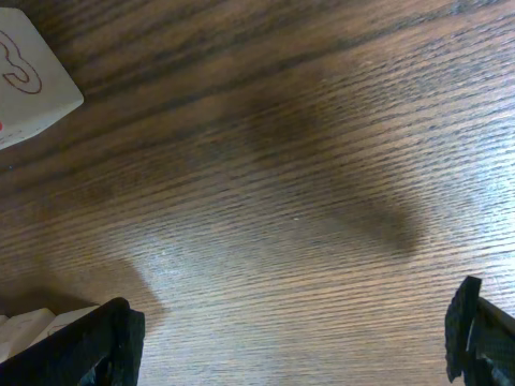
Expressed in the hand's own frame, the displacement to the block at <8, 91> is 7cm left, 6cm up and 2cm forward.
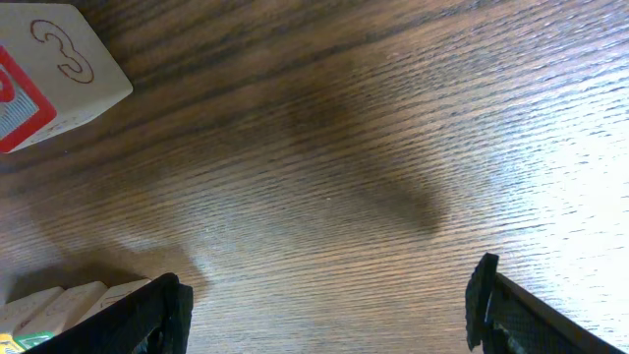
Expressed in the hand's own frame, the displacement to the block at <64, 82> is 7cm left, 6cm up and 2cm forward.
